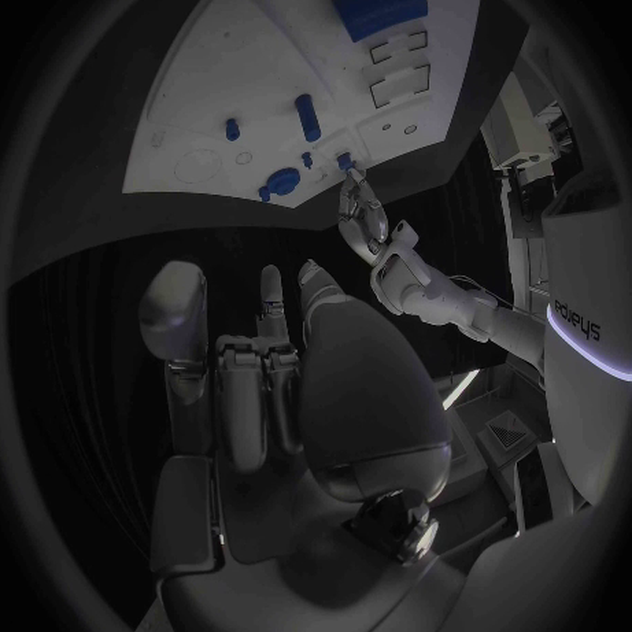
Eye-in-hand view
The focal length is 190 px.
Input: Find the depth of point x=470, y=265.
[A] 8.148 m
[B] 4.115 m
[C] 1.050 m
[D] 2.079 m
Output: [C] 1.050 m
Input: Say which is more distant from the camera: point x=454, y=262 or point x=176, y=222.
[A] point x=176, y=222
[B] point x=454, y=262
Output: [B] point x=454, y=262
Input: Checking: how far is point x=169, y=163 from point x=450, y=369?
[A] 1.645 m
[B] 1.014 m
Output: [A] 1.645 m
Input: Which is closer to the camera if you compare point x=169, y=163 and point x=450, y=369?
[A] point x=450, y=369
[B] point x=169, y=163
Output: [B] point x=169, y=163
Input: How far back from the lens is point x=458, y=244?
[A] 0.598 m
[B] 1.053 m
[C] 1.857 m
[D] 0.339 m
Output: [B] 1.053 m
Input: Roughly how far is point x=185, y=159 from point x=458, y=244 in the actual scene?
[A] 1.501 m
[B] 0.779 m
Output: [A] 1.501 m
